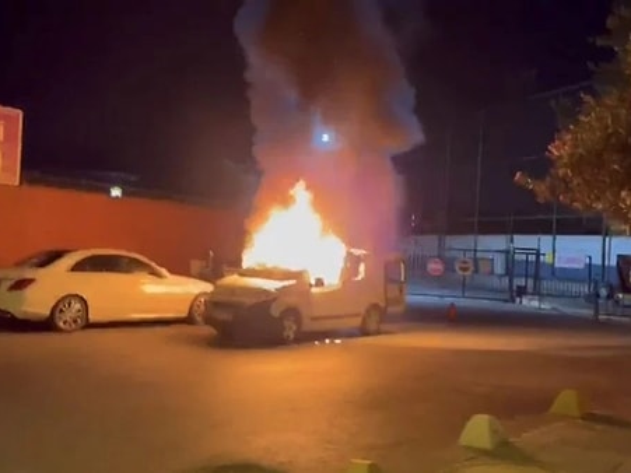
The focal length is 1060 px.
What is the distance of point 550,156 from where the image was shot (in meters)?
13.6

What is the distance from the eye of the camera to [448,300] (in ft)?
127

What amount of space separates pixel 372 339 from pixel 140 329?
4.30 meters

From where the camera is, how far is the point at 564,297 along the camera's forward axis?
1527 inches

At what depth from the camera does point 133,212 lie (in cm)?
2502

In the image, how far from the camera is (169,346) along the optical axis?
16.8 metres

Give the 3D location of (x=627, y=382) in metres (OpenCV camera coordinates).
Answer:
(4.39, 2.06, 14.97)

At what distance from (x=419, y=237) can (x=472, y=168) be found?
13.4 feet

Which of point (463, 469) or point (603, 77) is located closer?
point (463, 469)

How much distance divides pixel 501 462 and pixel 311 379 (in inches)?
212

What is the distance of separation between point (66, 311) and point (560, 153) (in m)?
9.18

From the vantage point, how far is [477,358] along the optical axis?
17.2 m

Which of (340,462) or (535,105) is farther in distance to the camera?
(535,105)

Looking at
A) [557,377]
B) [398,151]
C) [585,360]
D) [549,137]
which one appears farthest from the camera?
[549,137]

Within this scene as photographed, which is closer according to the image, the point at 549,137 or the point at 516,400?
the point at 516,400

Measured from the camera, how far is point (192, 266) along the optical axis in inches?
1040

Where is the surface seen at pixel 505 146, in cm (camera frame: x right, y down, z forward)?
(863, -409, 4812)

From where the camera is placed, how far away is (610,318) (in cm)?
3269

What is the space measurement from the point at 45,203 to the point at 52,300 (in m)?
5.64

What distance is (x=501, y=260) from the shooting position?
4480 centimetres

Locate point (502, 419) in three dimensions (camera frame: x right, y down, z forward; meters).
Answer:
(1.99, 1.94, 11.25)

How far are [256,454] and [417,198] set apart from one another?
149ft

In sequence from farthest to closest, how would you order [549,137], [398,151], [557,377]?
1. [549,137]
2. [398,151]
3. [557,377]
